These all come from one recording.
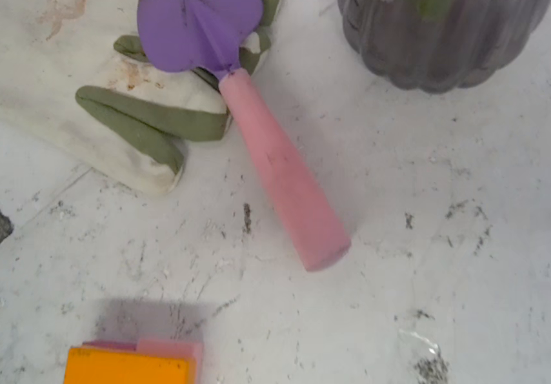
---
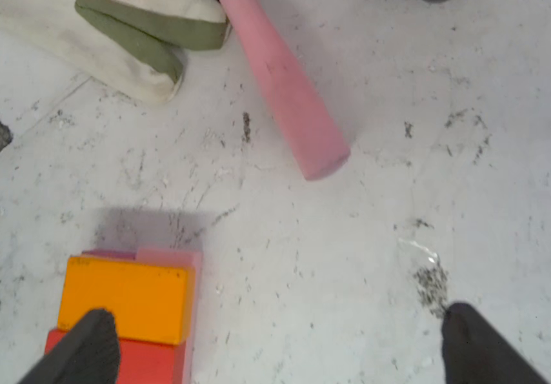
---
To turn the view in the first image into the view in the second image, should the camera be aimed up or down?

down

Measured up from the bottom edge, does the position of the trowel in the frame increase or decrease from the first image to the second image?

increase

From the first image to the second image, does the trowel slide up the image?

yes

